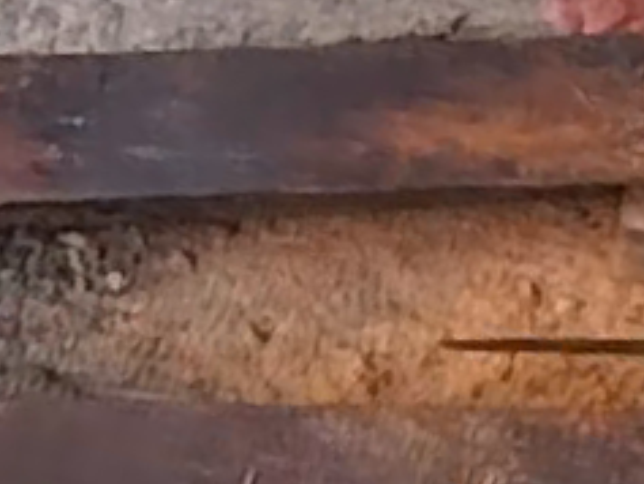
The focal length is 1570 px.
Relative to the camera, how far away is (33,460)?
1.992ft

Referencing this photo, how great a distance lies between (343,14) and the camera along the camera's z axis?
71.7 cm

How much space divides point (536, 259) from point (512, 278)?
14mm

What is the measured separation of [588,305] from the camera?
68.1 cm

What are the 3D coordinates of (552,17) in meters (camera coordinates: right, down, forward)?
(0.105, -0.102, 0.706)

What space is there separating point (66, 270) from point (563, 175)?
0.245 meters

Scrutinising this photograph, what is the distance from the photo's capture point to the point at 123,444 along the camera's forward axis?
60.8cm

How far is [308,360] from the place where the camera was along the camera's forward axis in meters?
0.696

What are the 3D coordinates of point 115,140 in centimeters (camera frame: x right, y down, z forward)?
(-7.9, -4.0, 62.4)

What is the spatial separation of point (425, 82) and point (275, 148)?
0.064 meters

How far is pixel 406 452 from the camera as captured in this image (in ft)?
1.960

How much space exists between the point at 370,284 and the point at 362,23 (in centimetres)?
12.0

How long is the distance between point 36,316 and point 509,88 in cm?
25.1

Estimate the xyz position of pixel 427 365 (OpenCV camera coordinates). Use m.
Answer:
(0.046, 0.054, 0.680)

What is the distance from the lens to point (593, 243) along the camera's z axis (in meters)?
0.688

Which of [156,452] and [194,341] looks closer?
[156,452]

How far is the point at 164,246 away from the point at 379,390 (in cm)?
12.2

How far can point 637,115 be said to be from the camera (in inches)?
23.82

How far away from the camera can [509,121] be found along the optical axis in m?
0.610
